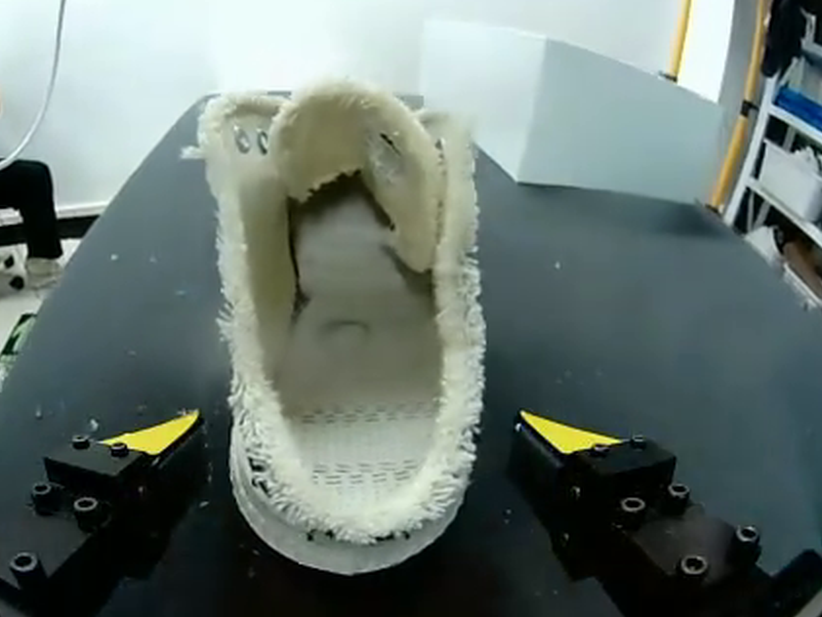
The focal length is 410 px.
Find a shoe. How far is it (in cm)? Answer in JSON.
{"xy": [342, 186], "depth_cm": 17.0}
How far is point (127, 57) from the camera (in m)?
1.252
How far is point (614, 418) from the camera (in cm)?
15.2
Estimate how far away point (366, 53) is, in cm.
138.2
